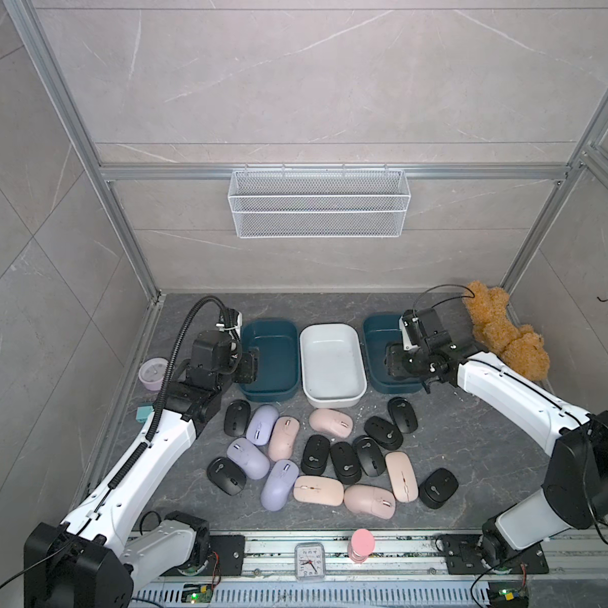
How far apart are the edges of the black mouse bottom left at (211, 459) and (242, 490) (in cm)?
10.0
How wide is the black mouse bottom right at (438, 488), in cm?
9.1
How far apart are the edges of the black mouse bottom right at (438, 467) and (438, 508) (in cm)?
9.1
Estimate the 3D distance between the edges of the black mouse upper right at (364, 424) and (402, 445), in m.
0.100
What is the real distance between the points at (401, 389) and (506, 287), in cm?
57.3
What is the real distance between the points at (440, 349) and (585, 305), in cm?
59.8
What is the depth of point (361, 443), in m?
0.879
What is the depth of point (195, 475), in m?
0.856
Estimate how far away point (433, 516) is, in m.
0.803
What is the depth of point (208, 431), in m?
0.921
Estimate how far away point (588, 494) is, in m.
0.420
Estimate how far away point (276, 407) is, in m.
0.966
